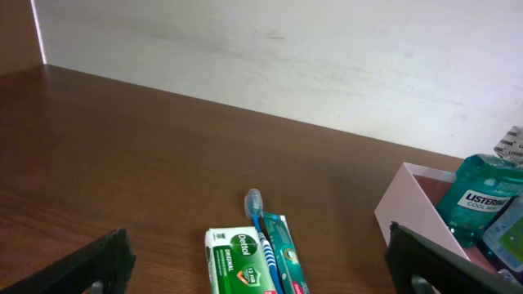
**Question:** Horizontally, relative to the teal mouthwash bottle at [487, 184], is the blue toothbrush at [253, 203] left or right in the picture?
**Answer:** left

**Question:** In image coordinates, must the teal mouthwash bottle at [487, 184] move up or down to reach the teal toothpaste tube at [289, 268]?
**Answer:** down

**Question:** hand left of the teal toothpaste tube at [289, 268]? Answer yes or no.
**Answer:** yes

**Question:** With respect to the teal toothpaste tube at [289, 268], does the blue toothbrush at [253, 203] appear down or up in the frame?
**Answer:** up

